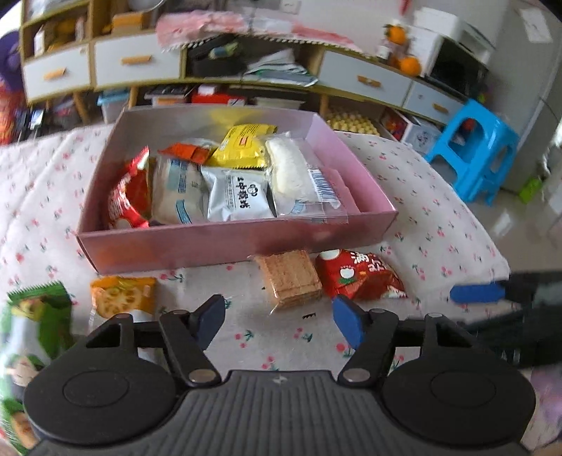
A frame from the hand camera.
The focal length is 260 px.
(1) To bring the camera into contact with one of the orange packet located at (123,296) or the yellow packet located at (242,145), which needs more travel?
Solution: The yellow packet
(2) Assuming the lens faces north, is the red snack packet located at (358,275) west or east of the orange packet located at (123,296)?
Solution: East
(3) Suppose a cable pulls the white packet located at (239,194) and the orange packet located at (123,296) toward the lens at the same speed. Does the orange packet located at (123,296) arrive first?
Solution: Yes
(4) Pick the item nearer the photo's right edge: the white packet located at (239,194) or the orange packet located at (123,296)?
Solution: The white packet
(5) If the yellow packet located at (242,145) tows the red snack packet located at (358,275) behind it, which way is the pair heading in the image, left or right?
Solution: Left
